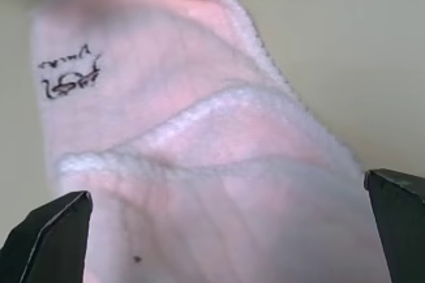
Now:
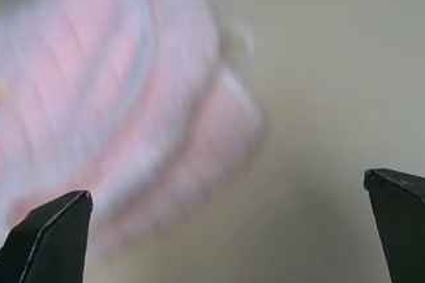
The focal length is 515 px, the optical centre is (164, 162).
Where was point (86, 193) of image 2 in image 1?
on the gripper
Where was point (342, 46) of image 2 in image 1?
out of view
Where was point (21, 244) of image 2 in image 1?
on the gripper
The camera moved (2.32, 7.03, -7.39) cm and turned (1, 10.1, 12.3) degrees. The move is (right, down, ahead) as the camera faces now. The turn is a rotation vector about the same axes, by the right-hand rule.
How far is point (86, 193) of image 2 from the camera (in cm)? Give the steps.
Same point in image 1: it moves with the camera, so can't triangulate
Depth: about 12.5 cm
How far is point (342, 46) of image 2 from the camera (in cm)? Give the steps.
Same point in image 1: out of view, so can't triangulate
Depth: about 27.7 cm
